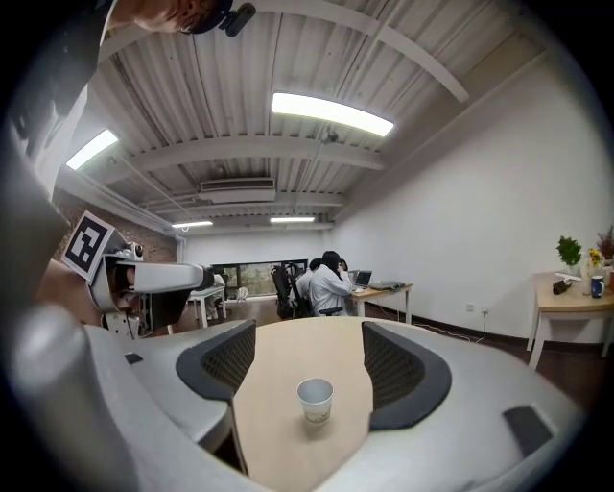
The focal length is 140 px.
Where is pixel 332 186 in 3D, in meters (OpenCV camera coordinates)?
(0.565, -1.470, 3.333)

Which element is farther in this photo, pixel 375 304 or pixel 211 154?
pixel 375 304

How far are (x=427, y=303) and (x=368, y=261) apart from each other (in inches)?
60.14

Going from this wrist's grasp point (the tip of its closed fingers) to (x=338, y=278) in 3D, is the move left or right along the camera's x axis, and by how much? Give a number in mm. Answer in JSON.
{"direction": "right", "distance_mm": 309}

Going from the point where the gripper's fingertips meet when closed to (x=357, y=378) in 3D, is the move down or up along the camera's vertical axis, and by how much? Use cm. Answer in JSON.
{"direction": "down", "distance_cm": 33.0}

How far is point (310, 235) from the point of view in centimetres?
509.9

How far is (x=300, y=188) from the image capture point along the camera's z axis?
313.6 centimetres

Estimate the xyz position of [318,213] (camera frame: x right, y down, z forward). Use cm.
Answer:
(30.7, -116.4, 491.3)

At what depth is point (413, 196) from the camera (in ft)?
6.195

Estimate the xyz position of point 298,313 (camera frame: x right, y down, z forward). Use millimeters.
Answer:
(-118, 761, 1572)

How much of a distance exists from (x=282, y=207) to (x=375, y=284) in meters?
3.426

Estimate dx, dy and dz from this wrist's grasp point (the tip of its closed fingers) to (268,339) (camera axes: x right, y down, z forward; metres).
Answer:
(-0.188, 0.386, 0.501)

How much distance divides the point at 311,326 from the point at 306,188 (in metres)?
3.166

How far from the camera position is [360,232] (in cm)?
332.4

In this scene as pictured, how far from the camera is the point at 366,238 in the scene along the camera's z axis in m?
3.141

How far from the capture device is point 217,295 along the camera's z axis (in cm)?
277.3

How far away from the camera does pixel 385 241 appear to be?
2.586 meters

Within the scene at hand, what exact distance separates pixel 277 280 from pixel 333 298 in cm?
103.7

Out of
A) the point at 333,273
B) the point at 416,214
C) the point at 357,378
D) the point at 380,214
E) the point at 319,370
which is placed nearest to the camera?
the point at 357,378

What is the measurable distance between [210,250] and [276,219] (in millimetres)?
2643

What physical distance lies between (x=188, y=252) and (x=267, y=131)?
458.3 cm

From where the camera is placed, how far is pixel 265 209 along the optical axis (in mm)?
4188

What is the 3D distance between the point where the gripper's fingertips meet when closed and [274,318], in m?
3.182

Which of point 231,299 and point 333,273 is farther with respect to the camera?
point 231,299

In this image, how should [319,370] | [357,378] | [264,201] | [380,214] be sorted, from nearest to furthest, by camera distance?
1. [357,378]
2. [319,370]
3. [380,214]
4. [264,201]

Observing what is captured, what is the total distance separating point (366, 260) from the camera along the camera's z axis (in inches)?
124.58
